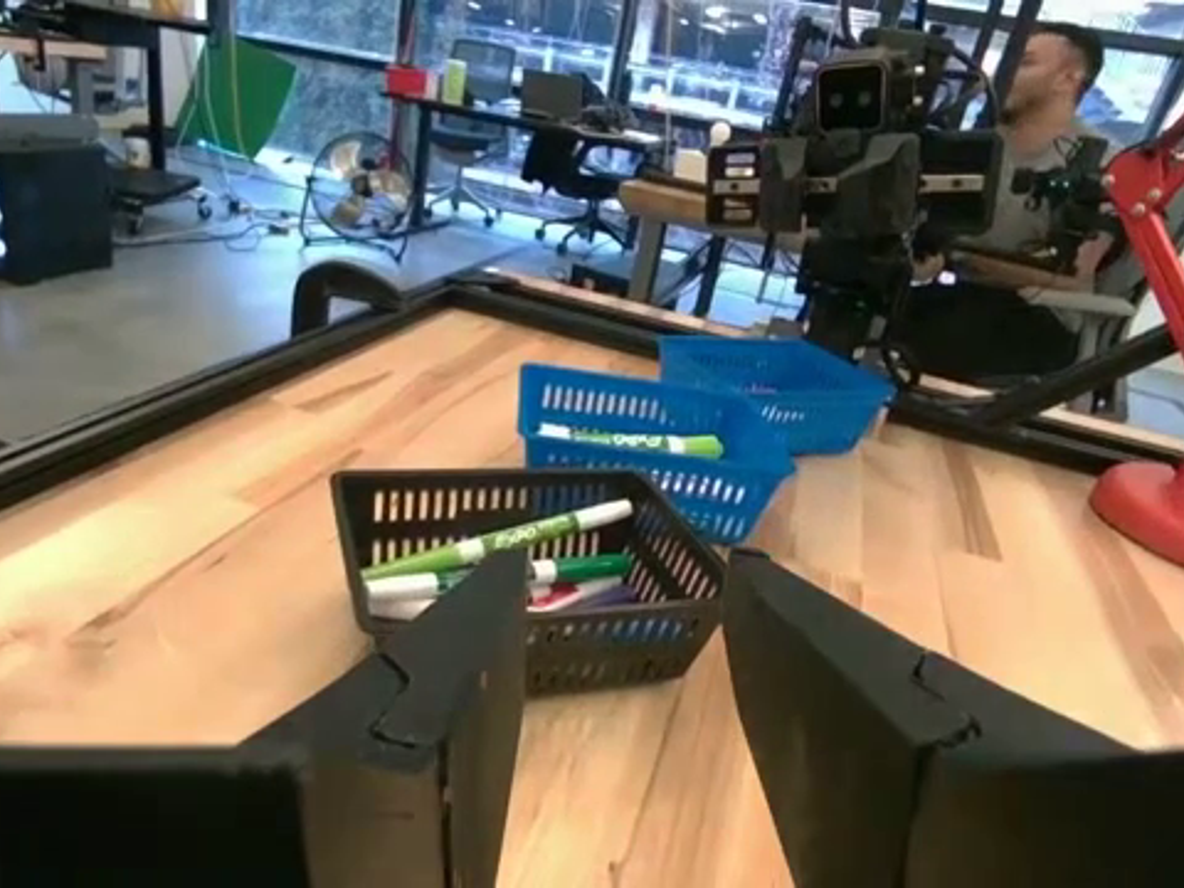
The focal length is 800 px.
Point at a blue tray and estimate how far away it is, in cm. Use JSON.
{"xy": [719, 492], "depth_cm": 43.7}
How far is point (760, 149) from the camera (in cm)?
53.0
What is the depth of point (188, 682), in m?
0.301
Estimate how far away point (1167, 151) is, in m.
0.588
